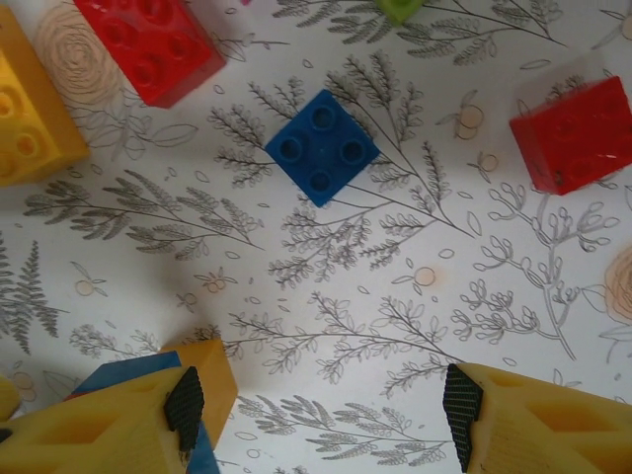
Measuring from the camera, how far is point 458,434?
0.087 m

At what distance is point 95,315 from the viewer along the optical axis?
187 millimetres

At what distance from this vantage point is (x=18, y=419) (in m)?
0.068

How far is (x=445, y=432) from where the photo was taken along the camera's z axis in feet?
0.623

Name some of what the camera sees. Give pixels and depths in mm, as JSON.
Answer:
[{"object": "loose blue brick", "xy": [321, 145], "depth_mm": 142}]

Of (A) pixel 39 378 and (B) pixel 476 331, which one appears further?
(A) pixel 39 378

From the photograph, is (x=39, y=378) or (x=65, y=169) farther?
(x=39, y=378)

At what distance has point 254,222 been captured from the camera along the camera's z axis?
0.170 meters

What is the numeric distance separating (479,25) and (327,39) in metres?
0.058

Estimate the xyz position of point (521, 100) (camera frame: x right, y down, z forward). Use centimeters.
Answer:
(8.0, -5.4, 15.1)

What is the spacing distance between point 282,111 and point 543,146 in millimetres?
100

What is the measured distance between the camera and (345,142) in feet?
0.453

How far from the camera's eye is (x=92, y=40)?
0.512 ft

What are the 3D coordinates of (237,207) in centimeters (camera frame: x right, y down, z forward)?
(-3.6, -1.3, 16.9)

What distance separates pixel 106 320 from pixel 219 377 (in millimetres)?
64

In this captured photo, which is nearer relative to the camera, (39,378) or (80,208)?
(80,208)

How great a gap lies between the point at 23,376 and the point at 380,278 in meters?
0.191

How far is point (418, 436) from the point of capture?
192 millimetres
